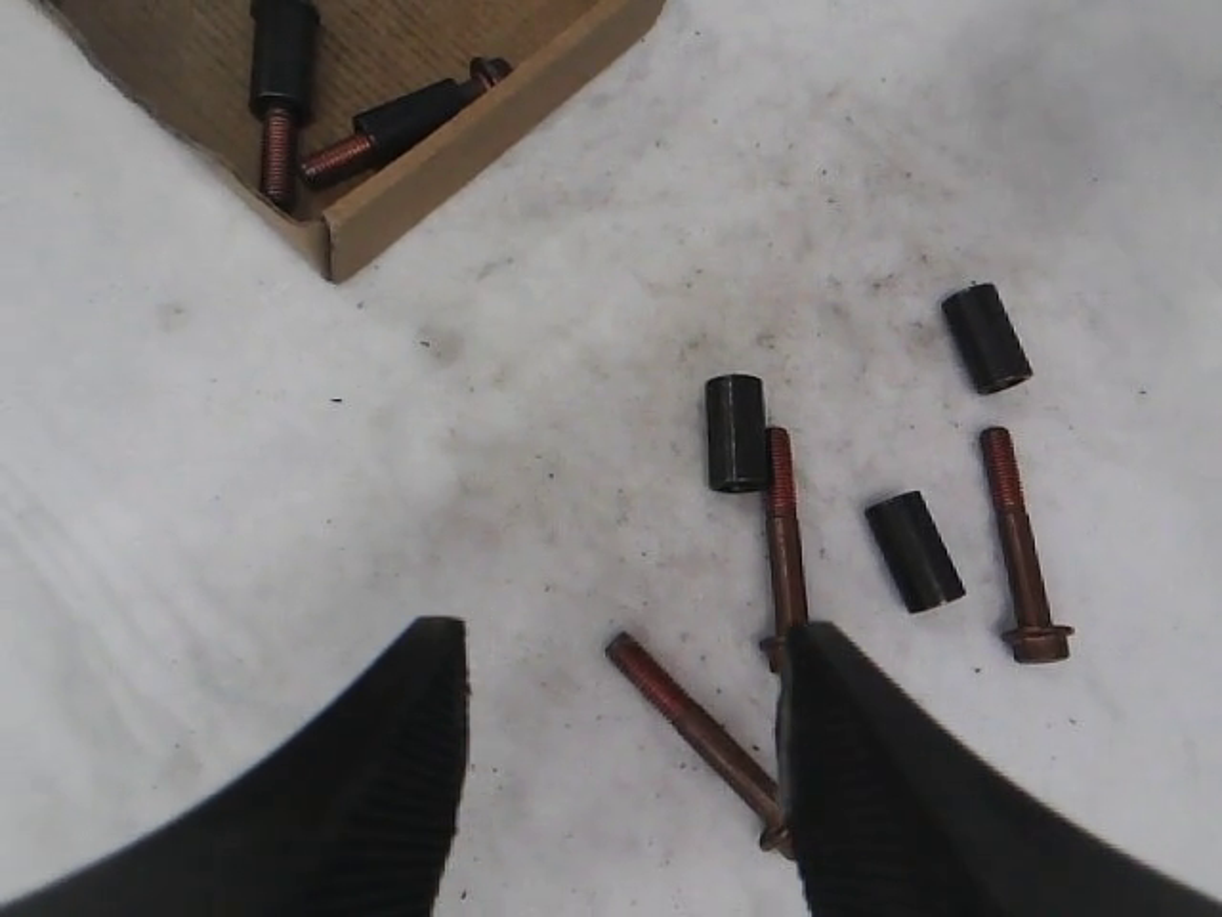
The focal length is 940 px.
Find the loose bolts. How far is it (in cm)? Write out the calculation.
Location: (1022, 545)
Opposite edges: (981, 455), (1047, 662)
Span in pixels = √((1047 - 981)² + (662 - 455)²) = 217 px
Real span ≈ 6.7 cm
Distance from the camera = focal length · real span / span in pixels = 940 · 6.7 / 217 = 29.0 cm
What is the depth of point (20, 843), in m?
0.23
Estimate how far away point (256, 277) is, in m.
0.28
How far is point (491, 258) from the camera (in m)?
0.30
